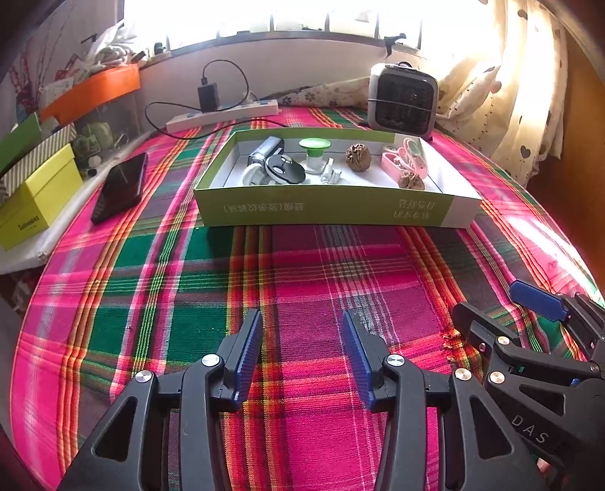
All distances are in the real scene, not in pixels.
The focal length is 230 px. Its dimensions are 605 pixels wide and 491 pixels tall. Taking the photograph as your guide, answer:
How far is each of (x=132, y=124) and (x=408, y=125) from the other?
644 millimetres

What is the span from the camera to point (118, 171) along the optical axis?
0.262 meters

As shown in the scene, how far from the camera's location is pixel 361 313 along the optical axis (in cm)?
13.0

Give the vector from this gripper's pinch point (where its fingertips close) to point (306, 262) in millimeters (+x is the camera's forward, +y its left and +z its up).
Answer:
(26, -3, 31)

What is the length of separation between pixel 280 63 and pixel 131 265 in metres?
0.576

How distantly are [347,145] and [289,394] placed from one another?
271 mm

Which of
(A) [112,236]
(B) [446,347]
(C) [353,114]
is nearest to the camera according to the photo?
(B) [446,347]

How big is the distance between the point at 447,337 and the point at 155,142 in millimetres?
557

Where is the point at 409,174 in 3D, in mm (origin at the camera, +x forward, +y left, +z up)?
(195, -102, 78)

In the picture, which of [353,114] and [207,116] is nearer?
[207,116]

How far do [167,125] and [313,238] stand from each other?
1.541 feet

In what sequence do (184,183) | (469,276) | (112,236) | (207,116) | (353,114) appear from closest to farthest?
(469,276)
(112,236)
(184,183)
(207,116)
(353,114)

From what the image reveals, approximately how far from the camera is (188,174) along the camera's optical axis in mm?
250

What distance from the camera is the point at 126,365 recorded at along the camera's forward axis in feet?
0.333

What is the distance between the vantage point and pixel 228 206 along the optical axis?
0.162m

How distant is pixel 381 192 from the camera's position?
15.4cm

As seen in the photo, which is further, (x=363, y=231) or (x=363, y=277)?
(x=363, y=231)

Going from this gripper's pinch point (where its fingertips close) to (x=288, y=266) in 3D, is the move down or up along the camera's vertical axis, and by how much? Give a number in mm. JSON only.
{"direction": "up", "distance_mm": 28}

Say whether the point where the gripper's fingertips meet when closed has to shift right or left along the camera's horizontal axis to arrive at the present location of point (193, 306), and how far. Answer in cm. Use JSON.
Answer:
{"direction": "left", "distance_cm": 6.8}

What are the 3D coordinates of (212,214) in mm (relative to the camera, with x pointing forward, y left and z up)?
(167, 69, 32)

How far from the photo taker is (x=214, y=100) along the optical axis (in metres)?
0.396

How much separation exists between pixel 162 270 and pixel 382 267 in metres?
0.159

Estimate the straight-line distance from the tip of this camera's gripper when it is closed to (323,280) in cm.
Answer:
2.9

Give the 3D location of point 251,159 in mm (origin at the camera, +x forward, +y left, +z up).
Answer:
(207, 49, 94)

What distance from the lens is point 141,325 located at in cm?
12.1

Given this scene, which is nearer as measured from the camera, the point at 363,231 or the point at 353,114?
the point at 363,231

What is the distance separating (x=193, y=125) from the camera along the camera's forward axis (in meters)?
0.409
